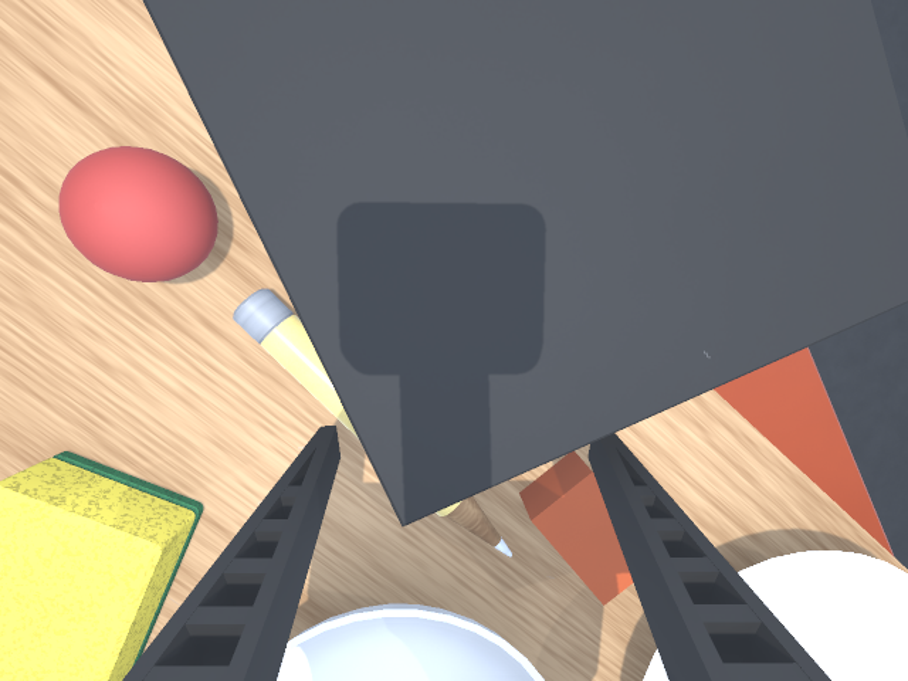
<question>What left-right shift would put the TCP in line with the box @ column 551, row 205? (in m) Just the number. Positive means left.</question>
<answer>-0.016</answer>
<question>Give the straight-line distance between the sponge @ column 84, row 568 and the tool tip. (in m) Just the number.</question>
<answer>0.142</answer>
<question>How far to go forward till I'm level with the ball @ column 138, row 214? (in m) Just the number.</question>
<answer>0.042</answer>
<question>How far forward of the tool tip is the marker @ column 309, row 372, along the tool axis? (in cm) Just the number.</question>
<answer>4.8</answer>
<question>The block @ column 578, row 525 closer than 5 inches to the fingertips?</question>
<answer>Yes.</answer>
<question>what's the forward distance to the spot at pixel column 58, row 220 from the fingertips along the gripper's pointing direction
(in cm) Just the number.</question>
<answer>7.9</answer>
